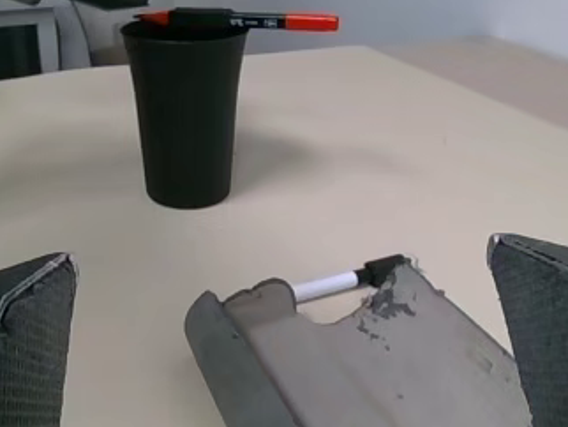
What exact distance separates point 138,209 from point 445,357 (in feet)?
0.78

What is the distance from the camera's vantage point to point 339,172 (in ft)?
1.77

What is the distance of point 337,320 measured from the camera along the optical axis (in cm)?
36.5

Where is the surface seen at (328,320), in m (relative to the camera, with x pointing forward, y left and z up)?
(0.366, -0.023, -0.055)

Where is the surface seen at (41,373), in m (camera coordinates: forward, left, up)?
(0.080, 0.029, -0.019)

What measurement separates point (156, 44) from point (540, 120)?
1.321ft

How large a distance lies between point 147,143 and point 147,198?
45 mm

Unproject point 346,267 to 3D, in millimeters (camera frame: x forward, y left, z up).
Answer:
(413, -36, -31)

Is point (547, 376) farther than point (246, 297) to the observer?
No

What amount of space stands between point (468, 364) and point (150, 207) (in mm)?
247

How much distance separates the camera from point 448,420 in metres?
0.29

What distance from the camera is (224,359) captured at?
0.29m

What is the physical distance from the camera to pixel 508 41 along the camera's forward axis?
93.9 cm

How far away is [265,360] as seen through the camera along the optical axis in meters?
0.32

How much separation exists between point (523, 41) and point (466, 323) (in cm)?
69.1

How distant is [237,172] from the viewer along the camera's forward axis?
53.2 cm

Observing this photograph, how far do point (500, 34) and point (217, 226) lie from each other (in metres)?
0.64

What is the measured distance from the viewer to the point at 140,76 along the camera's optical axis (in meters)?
0.43

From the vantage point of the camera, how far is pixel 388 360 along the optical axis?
331mm
